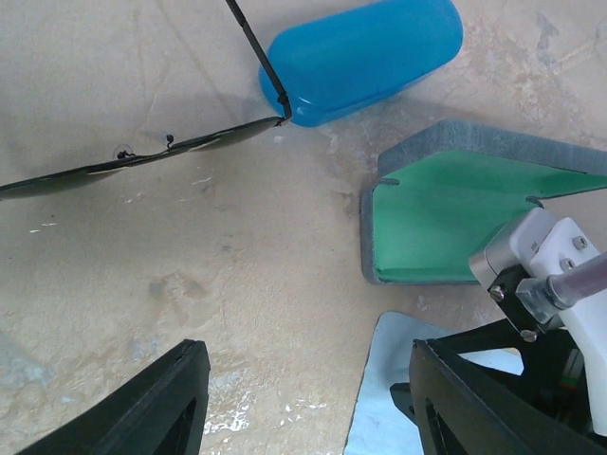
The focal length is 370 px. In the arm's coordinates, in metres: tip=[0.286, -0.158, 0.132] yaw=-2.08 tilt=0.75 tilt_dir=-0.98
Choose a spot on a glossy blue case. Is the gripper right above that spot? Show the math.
Glossy blue case: pixel (365, 57)
Spot straight below the gripper: (225, 331)
Offset right in the picture ~ 0.074 m
Offset up in the picture ~ 0.164 m
Picture right, in the arm's axes = (cos(yaw), sin(yaw)) = (cos(-2.08), sin(-2.08)) = (-0.487, -0.873)
Picture up, in the arm's axes = (-sin(yaw), cos(yaw)) = (0.873, -0.487)
Move = offset right * picture right + offset up * picture up = 0.074 * (-0.487, -0.873) + 0.164 * (0.873, -0.487) = (0.107, -0.144) m
Goal = tip + move = (0.286, -0.158) + (0.107, -0.144) = (0.393, -0.302) m
Distance to move = sqrt(0.107**2 + (-0.144)**2) = 0.179 m
Lined up (within 0.02 m)? 0.179 >= 0.02, so no
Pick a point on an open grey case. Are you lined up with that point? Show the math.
Open grey case: pixel (455, 213)
Spot straight below the gripper: (225, 331)
Offset right in the picture ~ 0.168 m
Offset up in the picture ~ 0.080 m
Picture right, in the arm's axes = (cos(yaw), sin(yaw)) = (cos(-2.08), sin(-2.08)) = (-0.487, -0.873)
Picture up, in the arm's axes = (-sin(yaw), cos(yaw)) = (0.873, -0.487)
Move = offset right * picture right + offset up * picture up = 0.168 * (-0.487, -0.873) + 0.080 * (0.873, -0.487) = (-0.012, -0.186) m
Goal = tip + move = (0.286, -0.158) + (-0.012, -0.186) = (0.274, -0.344) m
Distance to move = sqrt((-0.012)**2 + (-0.186)**2) = 0.186 m
Lined up (within 0.02 m)? 0.186 >= 0.02, so no
